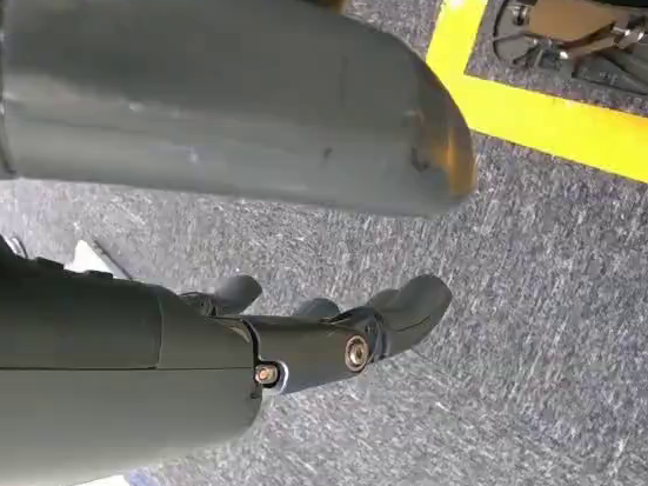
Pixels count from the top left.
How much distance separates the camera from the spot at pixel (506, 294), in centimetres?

59.0 cm

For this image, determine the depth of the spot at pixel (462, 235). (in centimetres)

62.1 cm

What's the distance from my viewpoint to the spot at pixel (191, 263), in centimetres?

100.1 cm

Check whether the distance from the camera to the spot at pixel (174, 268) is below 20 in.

no

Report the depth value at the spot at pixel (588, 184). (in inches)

20.8 in

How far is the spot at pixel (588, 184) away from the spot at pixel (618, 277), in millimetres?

98 mm

